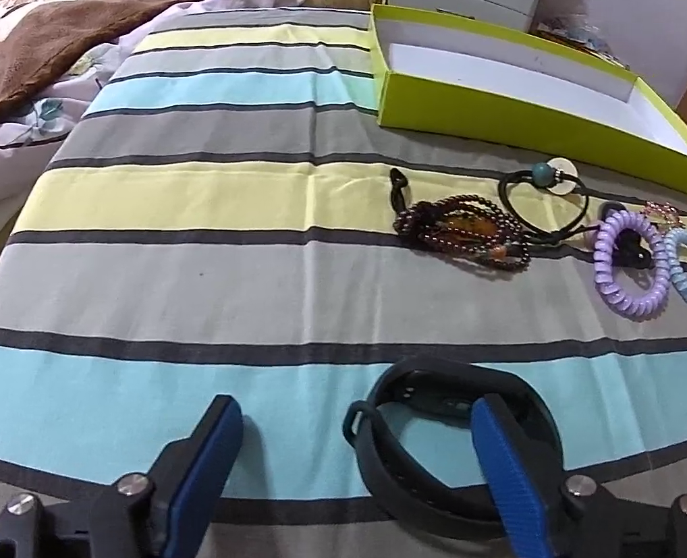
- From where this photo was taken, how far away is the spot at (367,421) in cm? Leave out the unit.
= 11.4
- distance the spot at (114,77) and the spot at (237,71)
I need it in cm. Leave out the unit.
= 9.8
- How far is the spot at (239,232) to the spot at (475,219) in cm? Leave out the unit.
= 10.0
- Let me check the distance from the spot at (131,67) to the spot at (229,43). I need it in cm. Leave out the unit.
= 8.0
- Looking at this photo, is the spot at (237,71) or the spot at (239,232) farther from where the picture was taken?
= spot at (237,71)
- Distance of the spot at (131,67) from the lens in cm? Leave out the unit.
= 25.6
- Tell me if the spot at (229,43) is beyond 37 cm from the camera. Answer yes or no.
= No
